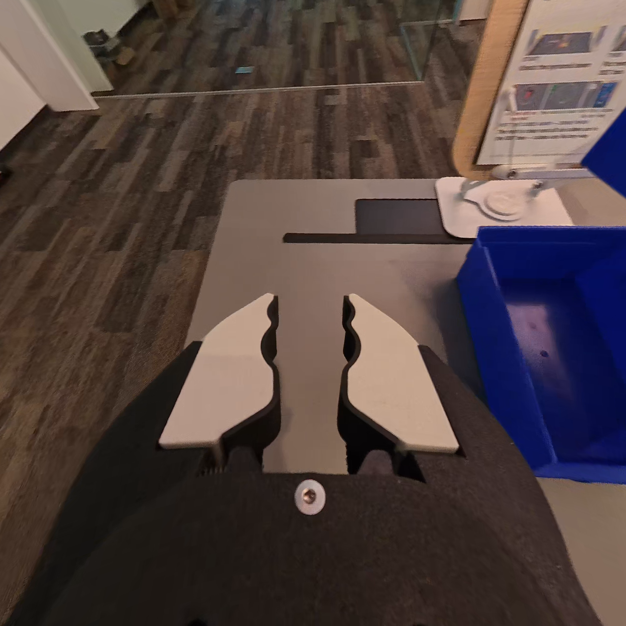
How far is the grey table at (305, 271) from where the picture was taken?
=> 459 mm.
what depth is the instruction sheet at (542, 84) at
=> 299 mm.
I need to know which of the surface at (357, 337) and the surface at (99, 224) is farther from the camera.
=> The surface at (99, 224).
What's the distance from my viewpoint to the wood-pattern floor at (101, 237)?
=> 1523 mm.
